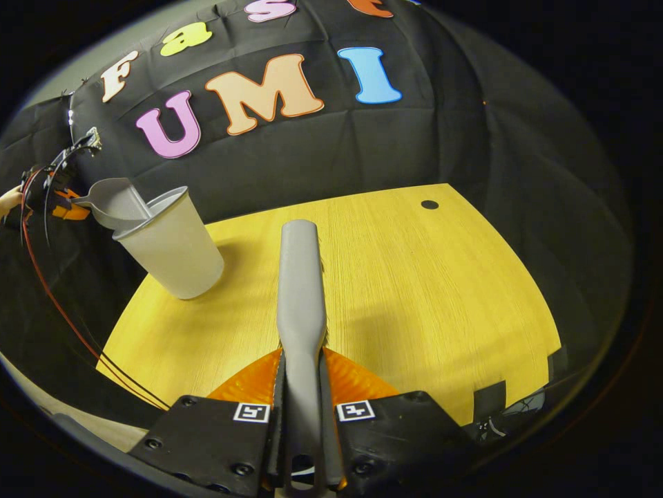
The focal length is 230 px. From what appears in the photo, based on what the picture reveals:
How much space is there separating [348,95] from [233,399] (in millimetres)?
919

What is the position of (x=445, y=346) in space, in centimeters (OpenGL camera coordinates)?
(20.3, -18.2, -30.9)

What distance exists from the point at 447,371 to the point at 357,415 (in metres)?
0.32

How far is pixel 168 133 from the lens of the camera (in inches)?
24.90

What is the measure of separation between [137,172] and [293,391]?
1212 millimetres

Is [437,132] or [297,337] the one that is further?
[437,132]

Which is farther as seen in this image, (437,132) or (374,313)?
(437,132)

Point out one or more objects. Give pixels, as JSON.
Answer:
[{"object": "small broom", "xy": [300, 290]}]

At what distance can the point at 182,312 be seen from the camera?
0.45m

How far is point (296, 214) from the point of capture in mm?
768

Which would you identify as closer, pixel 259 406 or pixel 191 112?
pixel 259 406

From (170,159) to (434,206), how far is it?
108.1 cm

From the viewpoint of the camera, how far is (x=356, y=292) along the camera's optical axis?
0.45m

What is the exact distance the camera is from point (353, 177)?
2.783 ft

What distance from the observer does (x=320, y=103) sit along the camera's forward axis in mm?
649

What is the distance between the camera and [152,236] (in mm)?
351

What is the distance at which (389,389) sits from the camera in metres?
0.08

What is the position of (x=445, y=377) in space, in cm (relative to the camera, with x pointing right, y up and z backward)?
(19.3, -22.5, -26.2)
